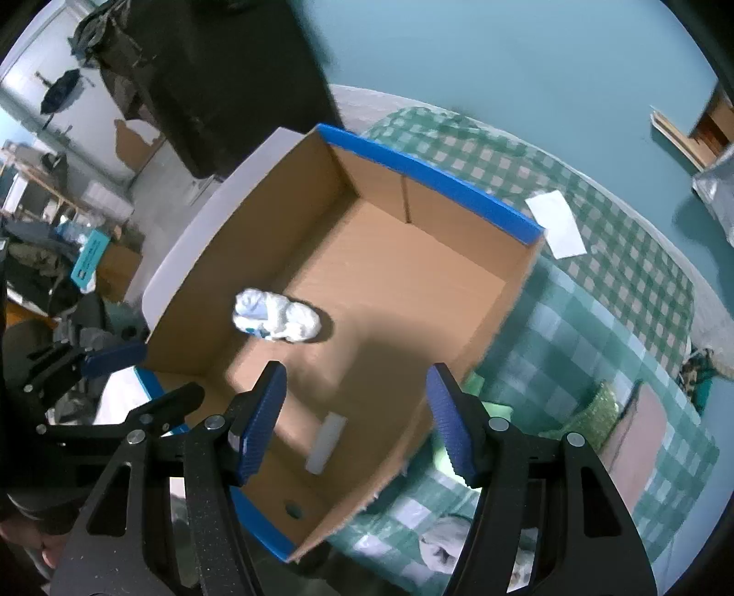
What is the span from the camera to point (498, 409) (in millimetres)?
227

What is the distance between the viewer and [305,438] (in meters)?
0.27

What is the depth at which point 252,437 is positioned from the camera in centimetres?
7.6

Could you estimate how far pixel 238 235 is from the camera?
0.25 meters

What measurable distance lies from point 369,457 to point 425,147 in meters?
0.80

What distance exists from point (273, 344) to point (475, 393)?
218 mm

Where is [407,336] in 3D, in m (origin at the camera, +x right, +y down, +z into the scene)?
(0.051, 0.039, 0.274)

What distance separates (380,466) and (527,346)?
0.18 metres

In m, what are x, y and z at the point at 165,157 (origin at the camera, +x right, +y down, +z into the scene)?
(-1.607, -1.177, 1.779)

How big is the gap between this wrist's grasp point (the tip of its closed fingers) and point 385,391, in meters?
0.15

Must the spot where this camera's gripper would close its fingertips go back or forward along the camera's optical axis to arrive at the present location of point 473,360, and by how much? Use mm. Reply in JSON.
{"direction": "forward", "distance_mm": 32}

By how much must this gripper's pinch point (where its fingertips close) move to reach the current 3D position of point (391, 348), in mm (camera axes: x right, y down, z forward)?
(34, 14, 145)

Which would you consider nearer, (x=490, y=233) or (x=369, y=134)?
(x=490, y=233)

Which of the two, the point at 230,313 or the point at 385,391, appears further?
the point at 230,313

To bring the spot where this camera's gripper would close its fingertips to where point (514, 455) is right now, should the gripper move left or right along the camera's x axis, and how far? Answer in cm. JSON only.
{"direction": "right", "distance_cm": 4.4}

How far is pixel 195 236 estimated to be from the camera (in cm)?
38.1

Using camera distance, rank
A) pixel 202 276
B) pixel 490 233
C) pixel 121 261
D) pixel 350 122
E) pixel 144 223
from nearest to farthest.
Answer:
pixel 490 233, pixel 202 276, pixel 350 122, pixel 121 261, pixel 144 223

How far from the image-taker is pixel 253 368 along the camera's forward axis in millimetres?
300

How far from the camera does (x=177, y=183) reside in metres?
1.58

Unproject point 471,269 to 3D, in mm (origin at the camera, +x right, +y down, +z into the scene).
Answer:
(121, -29, 276)

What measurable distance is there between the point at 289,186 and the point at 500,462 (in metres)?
0.28

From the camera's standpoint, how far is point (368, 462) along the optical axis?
0.25m

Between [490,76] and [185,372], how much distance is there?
2.834 ft

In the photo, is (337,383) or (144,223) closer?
(337,383)

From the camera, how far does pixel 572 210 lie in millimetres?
561

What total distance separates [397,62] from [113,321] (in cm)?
174.9

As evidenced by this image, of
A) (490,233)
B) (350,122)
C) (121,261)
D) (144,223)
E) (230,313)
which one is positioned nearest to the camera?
(490,233)
